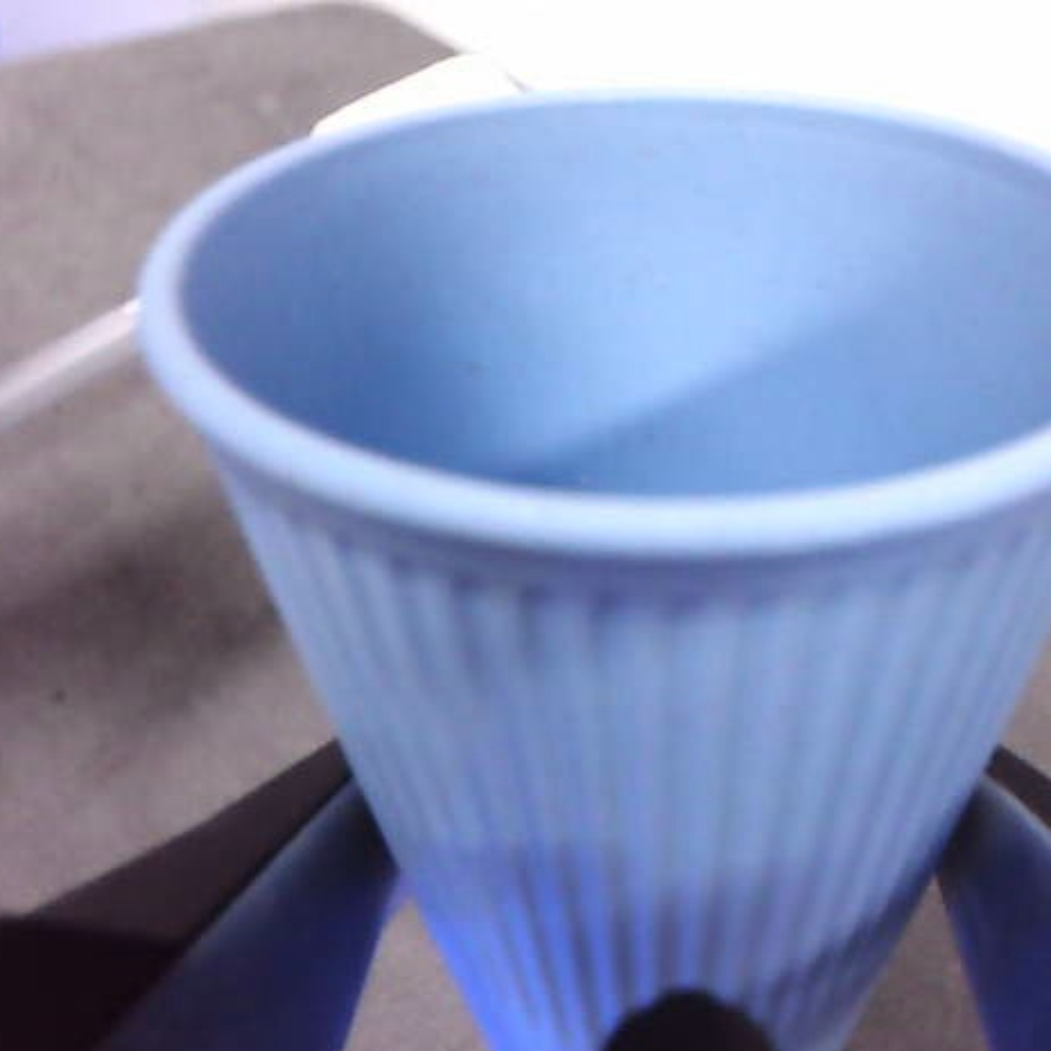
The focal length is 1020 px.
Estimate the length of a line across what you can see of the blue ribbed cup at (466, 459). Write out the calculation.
Real size ~ 6.9 cm
Edges: (145, 299), (1000, 727)
Size in pixels = sqrt((1000 - 145)**2 + (727 - 299)**2) = 956 px
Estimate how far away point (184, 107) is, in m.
0.75
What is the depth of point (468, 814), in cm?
7.4
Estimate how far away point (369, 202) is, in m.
0.10
